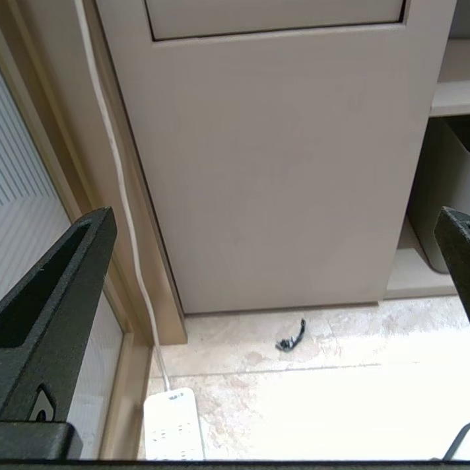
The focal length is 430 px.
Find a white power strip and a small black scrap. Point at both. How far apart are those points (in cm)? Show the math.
White power strip: at (171, 416), depth ~ 68.5 cm
Small black scrap: at (285, 345), depth ~ 79.7 cm
Gap in the image plane ~ 21.1 cm
Depth gap = 79.7 - 68.5 = 11.2 cm
Distance = sqrt(gap in the image plane**2 + depth gap**2) = sqrt(21.1**2 + 11.2**2) = 23.9 cm
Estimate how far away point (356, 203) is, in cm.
65.1
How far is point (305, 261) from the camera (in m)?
0.741
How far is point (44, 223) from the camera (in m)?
0.475
